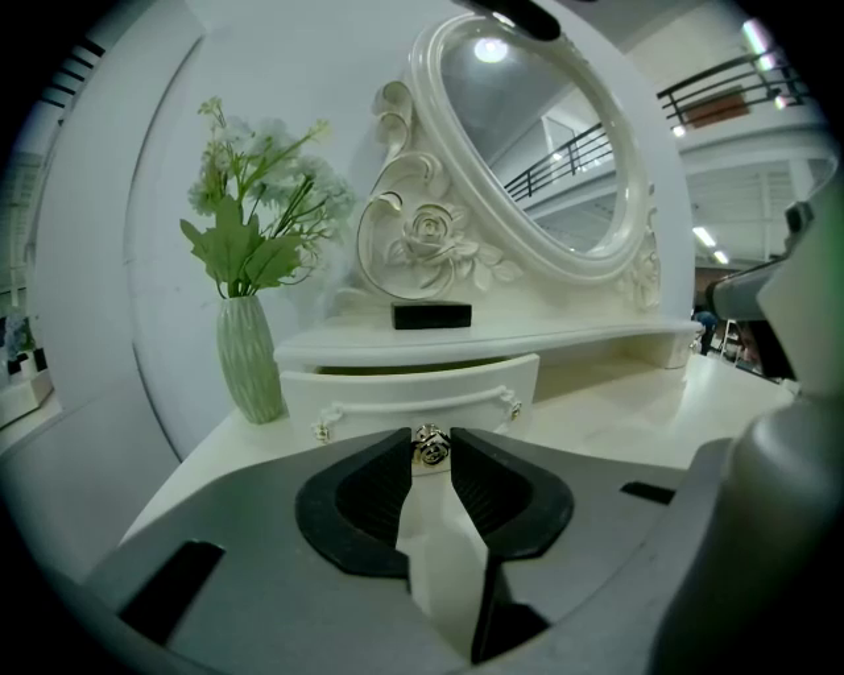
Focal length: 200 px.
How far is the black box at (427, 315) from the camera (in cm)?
15.2
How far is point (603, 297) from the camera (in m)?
0.27
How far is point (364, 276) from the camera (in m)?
0.21
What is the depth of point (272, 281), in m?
0.15
